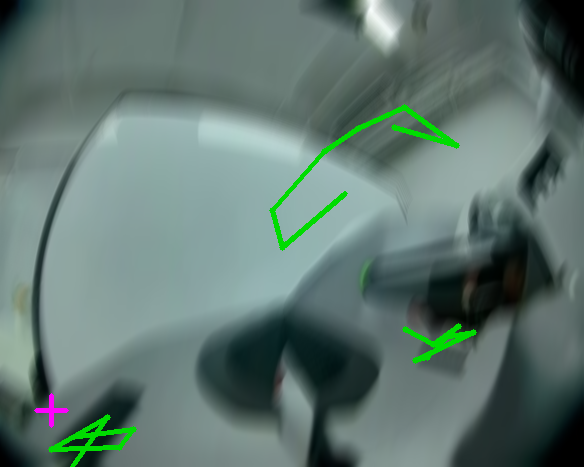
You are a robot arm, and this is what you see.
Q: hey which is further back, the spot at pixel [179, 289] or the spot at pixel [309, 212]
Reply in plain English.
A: I'd go with the spot at pixel [309, 212].
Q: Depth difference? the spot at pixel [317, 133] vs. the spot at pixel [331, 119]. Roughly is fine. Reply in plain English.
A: Roughly 32 cm.
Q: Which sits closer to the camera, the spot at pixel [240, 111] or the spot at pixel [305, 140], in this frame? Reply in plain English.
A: The closer one is the spot at pixel [305, 140].
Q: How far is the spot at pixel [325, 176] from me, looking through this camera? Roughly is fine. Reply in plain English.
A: Somewhere near 39 cm.
